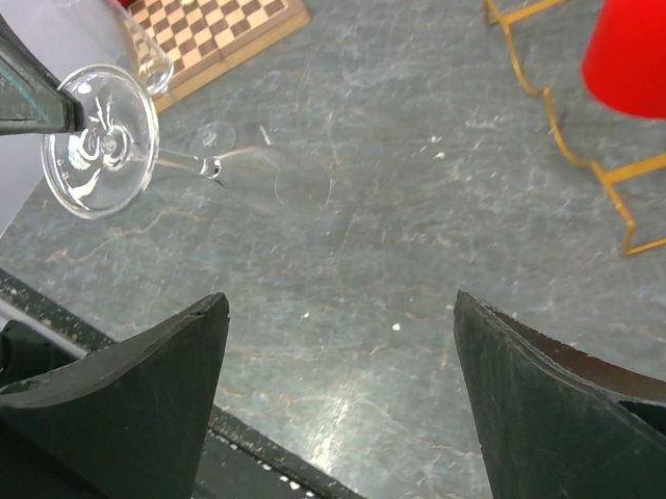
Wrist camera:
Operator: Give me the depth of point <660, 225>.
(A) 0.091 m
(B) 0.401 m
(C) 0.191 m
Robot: B
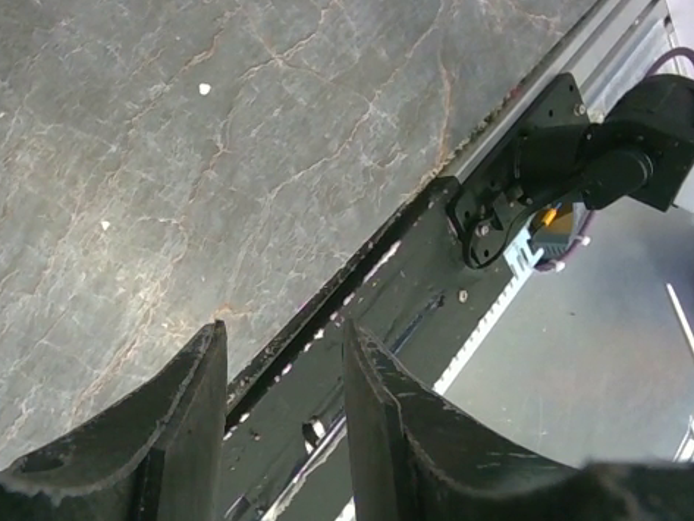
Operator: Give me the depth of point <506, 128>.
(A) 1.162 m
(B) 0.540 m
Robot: B
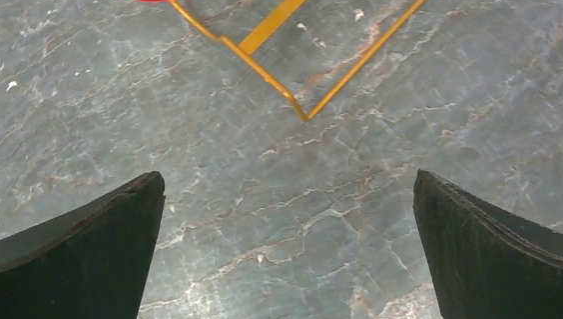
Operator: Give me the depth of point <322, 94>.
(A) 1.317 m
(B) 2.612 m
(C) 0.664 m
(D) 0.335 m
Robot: D
